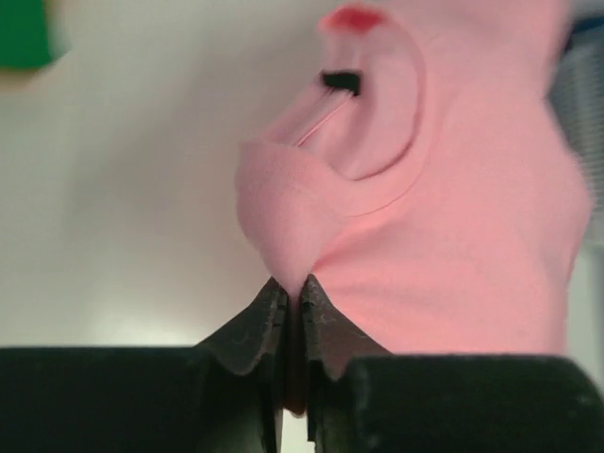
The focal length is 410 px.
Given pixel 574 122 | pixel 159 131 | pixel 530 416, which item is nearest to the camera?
pixel 530 416

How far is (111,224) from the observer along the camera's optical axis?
0.342 metres

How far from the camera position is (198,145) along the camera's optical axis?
39.3 cm

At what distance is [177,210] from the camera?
14.65 inches

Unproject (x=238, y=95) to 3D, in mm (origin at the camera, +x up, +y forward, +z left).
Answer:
(136, 424, 67)

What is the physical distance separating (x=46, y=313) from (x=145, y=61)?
239mm

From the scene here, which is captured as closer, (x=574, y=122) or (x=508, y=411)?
(x=508, y=411)

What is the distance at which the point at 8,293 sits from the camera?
29.8 cm

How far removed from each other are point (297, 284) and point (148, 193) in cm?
27.1

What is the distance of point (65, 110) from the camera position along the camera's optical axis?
13.34 inches

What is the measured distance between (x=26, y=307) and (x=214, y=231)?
0.161m

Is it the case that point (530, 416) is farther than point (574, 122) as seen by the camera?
No

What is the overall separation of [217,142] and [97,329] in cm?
20.1

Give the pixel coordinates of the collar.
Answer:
(368, 193)

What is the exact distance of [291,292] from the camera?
5.10 inches

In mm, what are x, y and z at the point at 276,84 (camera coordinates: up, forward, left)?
(157, 450, 29)

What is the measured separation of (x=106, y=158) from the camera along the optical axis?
0.348 metres

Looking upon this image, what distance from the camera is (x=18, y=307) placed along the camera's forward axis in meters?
0.299
